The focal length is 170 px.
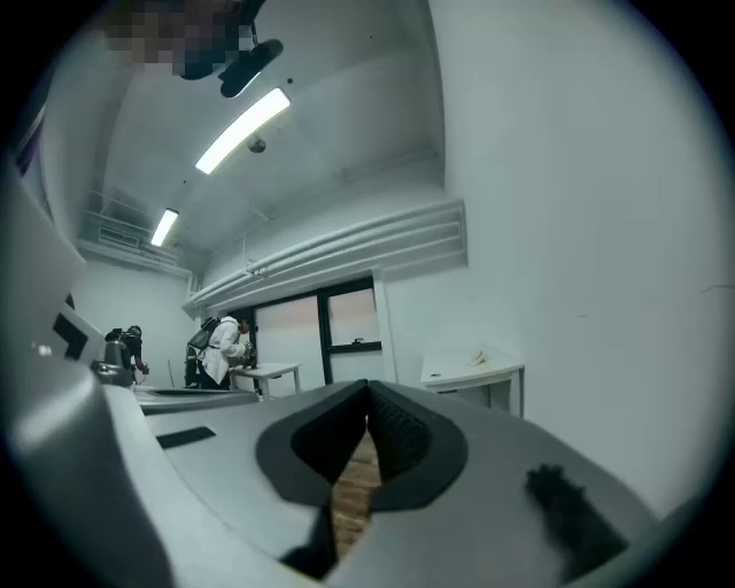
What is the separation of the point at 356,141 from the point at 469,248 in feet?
6.64

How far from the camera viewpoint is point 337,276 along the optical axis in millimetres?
2201

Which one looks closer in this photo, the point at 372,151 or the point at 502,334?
the point at 502,334

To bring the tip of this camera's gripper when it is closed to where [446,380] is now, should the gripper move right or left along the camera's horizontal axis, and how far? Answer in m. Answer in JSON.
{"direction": "right", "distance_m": 0.447}

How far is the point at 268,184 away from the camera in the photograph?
7.484 ft

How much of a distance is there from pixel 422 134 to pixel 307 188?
6.398 feet

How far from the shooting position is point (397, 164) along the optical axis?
2.16 m

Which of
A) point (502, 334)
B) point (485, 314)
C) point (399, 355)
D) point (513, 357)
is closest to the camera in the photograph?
point (513, 357)

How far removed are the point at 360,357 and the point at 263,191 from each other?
9.892 ft

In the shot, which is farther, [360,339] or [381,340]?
[360,339]

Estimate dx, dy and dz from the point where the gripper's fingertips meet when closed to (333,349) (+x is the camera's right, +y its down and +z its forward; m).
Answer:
(-0.474, 0.723, 2.152)

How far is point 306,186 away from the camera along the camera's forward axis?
250.2 centimetres

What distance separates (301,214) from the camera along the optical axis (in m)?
2.55

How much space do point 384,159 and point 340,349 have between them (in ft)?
9.27

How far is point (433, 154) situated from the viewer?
199.6 centimetres

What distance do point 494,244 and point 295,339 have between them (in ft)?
9.03

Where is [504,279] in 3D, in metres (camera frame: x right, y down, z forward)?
(0.888, -0.084, 0.968)

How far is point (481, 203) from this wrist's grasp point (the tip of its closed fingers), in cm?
143.0

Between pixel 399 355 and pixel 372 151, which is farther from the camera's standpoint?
pixel 372 151

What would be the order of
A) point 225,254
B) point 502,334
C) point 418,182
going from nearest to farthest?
point 502,334
point 418,182
point 225,254

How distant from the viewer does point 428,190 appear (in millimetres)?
1930

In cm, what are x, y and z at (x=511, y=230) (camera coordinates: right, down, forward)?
(78.7, -34.4, 77.1)

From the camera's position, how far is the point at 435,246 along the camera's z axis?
1.88 metres

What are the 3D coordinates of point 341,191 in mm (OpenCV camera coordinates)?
(-413, -1523, 2376)

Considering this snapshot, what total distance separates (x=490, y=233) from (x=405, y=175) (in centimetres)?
163.2

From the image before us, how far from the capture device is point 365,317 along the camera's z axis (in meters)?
2.26

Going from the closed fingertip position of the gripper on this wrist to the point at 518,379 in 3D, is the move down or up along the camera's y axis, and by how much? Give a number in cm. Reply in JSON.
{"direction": "down", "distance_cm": 45.1}
